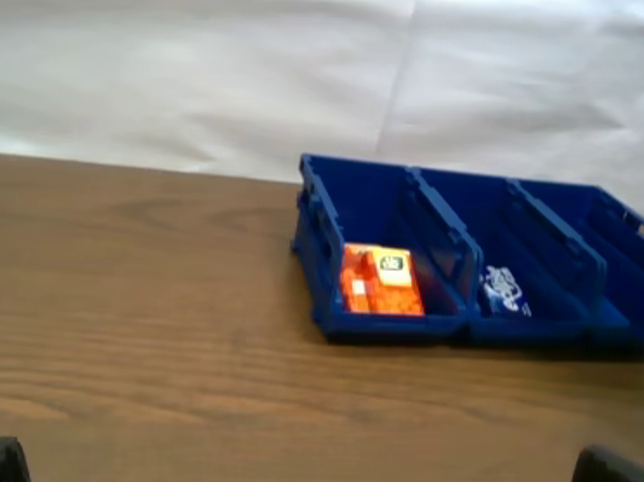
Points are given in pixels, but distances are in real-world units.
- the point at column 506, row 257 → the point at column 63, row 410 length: 15 inches.
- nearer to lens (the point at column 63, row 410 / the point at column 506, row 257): The point at column 63, row 410.
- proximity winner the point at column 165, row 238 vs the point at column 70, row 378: The point at column 70, row 378.
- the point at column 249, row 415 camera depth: 13 inches.
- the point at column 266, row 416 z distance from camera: 13 inches.
